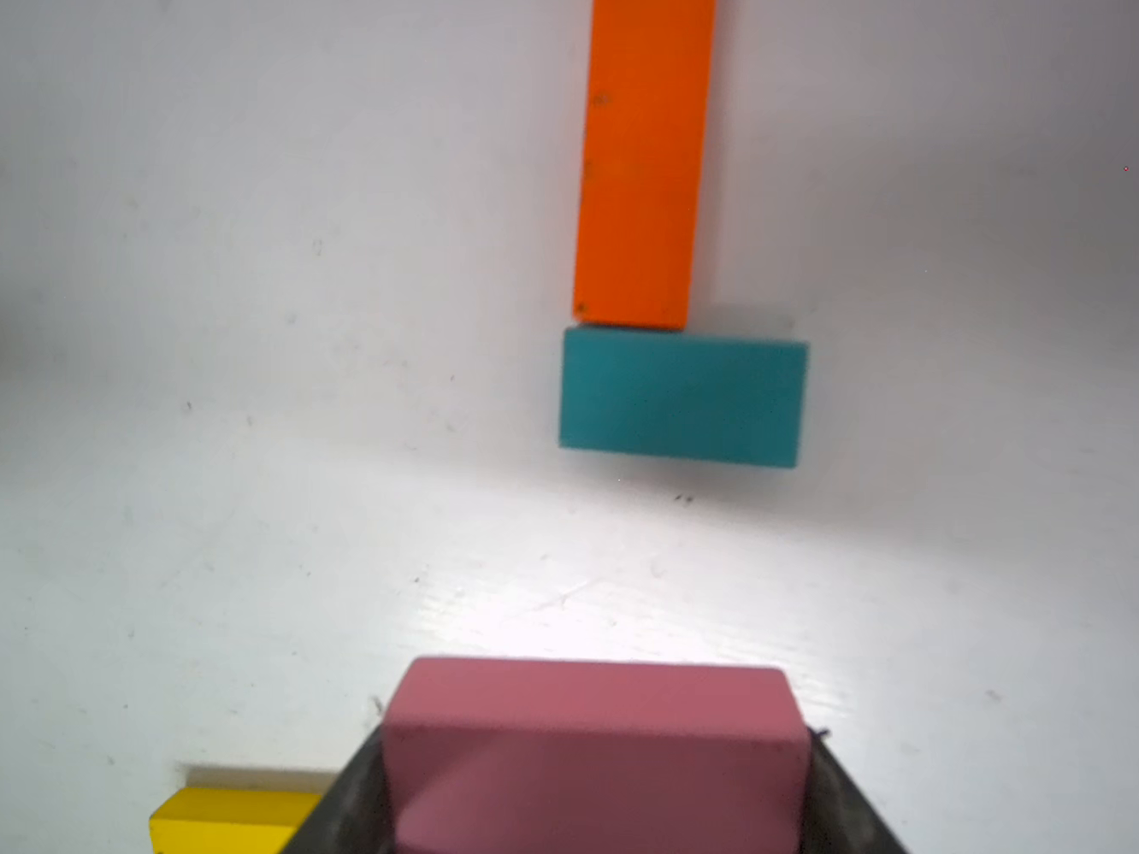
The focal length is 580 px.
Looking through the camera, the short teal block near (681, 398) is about 0.139 m away.
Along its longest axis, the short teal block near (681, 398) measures 0.058 m.
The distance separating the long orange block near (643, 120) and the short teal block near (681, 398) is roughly 0.061 m.
